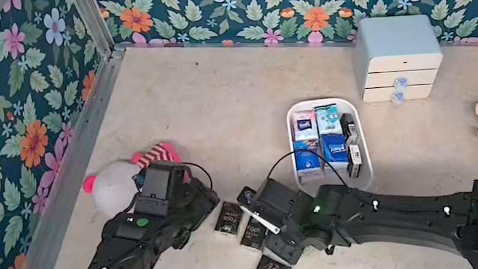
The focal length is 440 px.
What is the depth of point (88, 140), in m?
1.06
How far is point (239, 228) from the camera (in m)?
0.89
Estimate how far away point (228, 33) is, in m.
1.23
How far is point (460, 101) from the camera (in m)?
1.11
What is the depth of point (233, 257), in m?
0.87
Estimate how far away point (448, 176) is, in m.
0.98
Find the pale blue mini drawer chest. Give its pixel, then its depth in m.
(397, 60), 0.994 m
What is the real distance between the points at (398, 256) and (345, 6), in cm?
62.5
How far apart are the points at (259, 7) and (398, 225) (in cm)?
76.6
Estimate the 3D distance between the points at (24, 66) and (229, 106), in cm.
45.6
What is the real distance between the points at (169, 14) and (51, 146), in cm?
43.8
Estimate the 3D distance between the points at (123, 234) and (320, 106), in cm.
54.2
